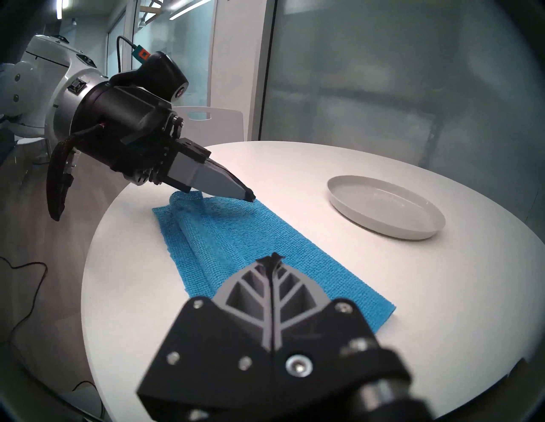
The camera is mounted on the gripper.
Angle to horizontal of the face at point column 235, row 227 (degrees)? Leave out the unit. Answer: 2
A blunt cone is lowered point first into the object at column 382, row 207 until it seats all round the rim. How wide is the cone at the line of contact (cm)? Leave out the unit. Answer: 17.5
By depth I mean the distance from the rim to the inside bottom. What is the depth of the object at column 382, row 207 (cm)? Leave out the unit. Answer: 1.8
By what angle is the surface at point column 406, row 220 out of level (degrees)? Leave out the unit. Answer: 3
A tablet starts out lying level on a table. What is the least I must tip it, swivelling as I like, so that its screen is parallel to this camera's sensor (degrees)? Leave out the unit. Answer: 61
